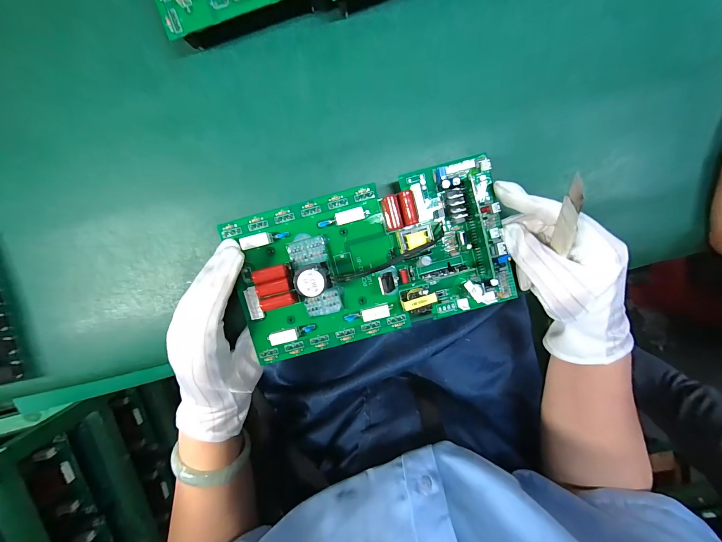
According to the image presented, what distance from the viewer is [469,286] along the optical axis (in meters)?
0.242

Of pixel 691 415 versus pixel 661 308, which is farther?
pixel 661 308

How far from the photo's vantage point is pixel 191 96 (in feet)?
0.902

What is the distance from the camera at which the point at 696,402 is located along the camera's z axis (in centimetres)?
57.3

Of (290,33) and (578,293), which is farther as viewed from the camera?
(290,33)

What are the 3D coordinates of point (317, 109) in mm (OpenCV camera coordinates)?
(-39, -147, 278)

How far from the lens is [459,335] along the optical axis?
351 mm

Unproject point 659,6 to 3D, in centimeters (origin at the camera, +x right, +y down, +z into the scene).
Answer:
(26.4, -23.3, 26.9)

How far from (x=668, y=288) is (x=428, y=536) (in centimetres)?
118.3

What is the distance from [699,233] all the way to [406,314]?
0.295m

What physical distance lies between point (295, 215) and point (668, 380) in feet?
2.876

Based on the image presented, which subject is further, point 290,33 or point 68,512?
point 68,512

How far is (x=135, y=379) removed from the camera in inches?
12.91

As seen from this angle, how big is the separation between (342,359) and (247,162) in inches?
9.83

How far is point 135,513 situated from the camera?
0.455 meters

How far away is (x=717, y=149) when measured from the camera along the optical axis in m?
0.276

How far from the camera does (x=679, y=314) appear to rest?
0.953 metres

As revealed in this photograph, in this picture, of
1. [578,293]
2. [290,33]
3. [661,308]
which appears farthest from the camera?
[661,308]

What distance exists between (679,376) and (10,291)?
3.594 feet

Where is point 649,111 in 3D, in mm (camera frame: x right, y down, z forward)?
(266, -148, 282)

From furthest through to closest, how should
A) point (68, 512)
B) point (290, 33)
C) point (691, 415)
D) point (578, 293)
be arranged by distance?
point (691, 415)
point (68, 512)
point (290, 33)
point (578, 293)

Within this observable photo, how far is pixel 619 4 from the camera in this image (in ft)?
0.881

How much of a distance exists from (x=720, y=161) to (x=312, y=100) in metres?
0.372
